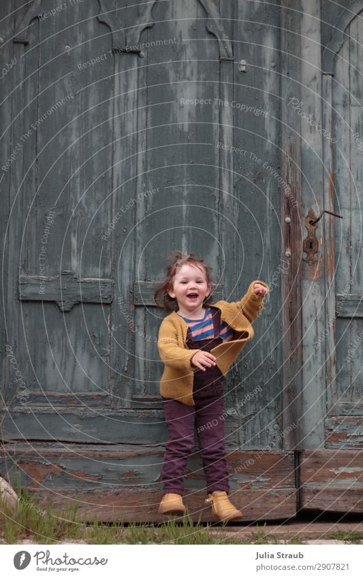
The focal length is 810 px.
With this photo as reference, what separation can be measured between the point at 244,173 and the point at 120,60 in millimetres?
932

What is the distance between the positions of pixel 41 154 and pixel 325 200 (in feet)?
5.26

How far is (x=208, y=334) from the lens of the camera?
4.21 metres

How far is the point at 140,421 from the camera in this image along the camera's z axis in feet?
14.3

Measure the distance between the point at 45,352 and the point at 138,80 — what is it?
1587 millimetres

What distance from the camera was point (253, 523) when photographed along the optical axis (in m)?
4.29

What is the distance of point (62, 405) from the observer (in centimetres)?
433

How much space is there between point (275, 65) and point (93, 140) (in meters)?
1.12

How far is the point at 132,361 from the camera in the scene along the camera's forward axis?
438cm

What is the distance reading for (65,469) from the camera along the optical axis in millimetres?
4266

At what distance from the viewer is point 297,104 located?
14.9ft

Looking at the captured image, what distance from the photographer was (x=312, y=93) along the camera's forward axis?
455 cm

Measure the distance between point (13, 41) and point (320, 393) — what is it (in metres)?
2.57

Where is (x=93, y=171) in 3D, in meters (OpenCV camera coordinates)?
(-0.48, -0.65, 4.45)

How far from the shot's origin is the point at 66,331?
436 cm

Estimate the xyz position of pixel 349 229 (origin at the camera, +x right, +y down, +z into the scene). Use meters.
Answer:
(0.96, -0.34, 4.61)

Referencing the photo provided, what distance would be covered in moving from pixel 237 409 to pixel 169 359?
0.61 metres

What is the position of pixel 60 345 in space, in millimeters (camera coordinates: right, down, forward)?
(-655, 305, 4359)
